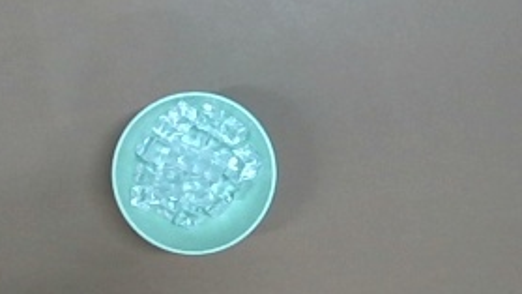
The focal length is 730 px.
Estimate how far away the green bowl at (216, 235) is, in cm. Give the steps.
Physical span ≈ 13.4 cm
Edges: (113, 173), (275, 173)
Span in pixels = 275 - 113 = 162 px
Depth = focal length * physical span / span in pixels = 730 * 13.4 / 162 = 60.4 cm
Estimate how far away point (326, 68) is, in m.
0.642
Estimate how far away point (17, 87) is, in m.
0.629
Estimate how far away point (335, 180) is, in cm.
65.1
